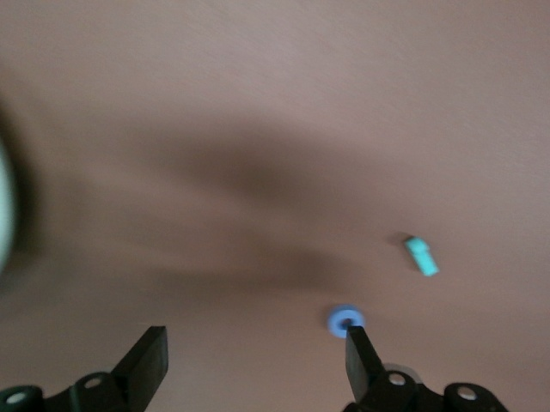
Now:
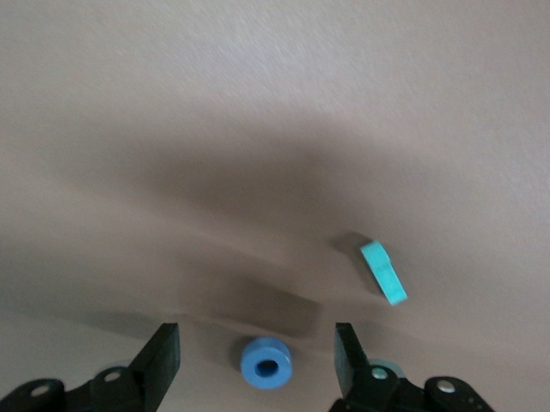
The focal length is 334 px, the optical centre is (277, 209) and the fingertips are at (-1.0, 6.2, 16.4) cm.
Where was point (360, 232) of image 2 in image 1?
[405, 231]
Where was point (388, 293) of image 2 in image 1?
[424, 269]
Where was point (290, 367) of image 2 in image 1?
[363, 322]
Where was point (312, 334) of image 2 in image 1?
[374, 300]
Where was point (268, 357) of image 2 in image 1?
[347, 317]
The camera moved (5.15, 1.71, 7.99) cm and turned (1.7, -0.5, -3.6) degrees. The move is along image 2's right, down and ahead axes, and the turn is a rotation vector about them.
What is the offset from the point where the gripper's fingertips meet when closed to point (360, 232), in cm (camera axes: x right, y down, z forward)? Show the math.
In image 1: (405, 231)
Lens distortion: small
With the camera's turn undone = (405, 231) rotated by (-1.7, 0.5, 3.6) degrees = (407, 249)
Parallax in x = 407 - 360 = 47 px
Pixels from centre = 407 - 277 = 130 px
Depth = (focal length * move right - pixels from centre * move ahead) / parallax = (334 * 5.15 - 130 * 7.99) / 47 = (1720.1 - 1038.7) / 47 = 681.4 / 47 = 14.5 cm
Right of the camera = (x - centre x) * depth / focal length = (360 - 277) * 14.5 / 334 = 3.6 cm
Down from the camera = (y - centre y) * depth / focal length = (232 - 209) * 14.5 / 334 = 1.0 cm
From the fingertips = (right, down, depth) - fingertips = (3.6, 1.0, 14.5) - (-1.0, 6.2, 16.4) = (4.6, -5.2, -1.9) cm
Between the fingers? no
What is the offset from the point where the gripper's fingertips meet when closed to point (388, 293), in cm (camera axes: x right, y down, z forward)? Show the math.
In image 1: (424, 269)
Lens distortion: small
With the camera's turn undone = (424, 269) rotated by (-1.7, 0.5, 3.6) degrees = (424, 289)
Parallax in x = 424 - 388 = 36 px
Pixels from centre = 424 - 277 = 147 px
Depth = (focal length * move right - pixels from centre * move ahead) / parallax = (334 * 5.15 - 147 * 7.99) / 36 = (1720.1 - 1174.53) / 36 = 545.57 / 36 = 15.2 cm
Right of the camera = (x - centre x) * depth / focal length = (388 - 277) * 15.2 / 334 = 5.1 cm
Down from the camera = (y - centre y) * depth / focal length = (293 - 209) * 15.2 / 334 = 3.8 cm
From the fingertips = (right, down, depth) - fingertips = (5.1, 3.8, 15.2) - (-1.0, 6.2, 16.4) = (6.1, -2.4, -1.2) cm
Between the fingers? no
